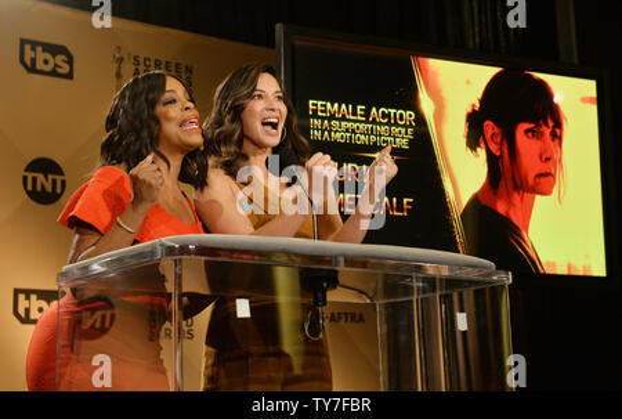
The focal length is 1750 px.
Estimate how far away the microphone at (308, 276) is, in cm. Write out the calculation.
Opposite edges: (321, 153), (310, 341)
Real size across the line of sight ≈ 35.6 cm
Size in the image = √((321 - 310)² + (341 - 153)²) = 188 px
Distance = focal length × real size / size in the image = 1750 × 35.6 / 188 = 331.4 cm
